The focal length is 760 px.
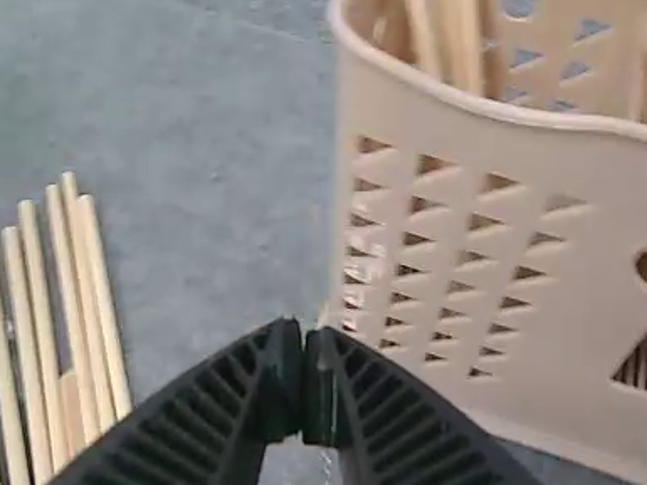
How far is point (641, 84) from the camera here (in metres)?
0.180

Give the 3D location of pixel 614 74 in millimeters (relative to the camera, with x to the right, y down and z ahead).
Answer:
(87, -50, 222)

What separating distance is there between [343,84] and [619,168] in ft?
0.212

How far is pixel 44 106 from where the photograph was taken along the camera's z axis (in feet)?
1.188

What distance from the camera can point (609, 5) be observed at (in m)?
0.206

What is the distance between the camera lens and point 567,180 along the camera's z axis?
167 mm

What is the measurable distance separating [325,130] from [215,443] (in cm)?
27.5

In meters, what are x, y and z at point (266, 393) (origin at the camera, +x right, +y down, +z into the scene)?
(-0.009, 0.023, 0.117)

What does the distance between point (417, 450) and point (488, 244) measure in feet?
0.347

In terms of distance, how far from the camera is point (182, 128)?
1.178 feet

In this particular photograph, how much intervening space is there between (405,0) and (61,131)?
0.206 metres

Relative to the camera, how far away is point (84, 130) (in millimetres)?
355

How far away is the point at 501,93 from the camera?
241 millimetres

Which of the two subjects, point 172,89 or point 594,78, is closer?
point 594,78

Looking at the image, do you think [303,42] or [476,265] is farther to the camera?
[303,42]

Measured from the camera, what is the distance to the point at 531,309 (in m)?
0.213

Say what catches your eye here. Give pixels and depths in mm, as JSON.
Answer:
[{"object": "basket", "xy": [547, 255], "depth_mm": 191}]

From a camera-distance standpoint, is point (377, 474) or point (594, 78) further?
point (594, 78)
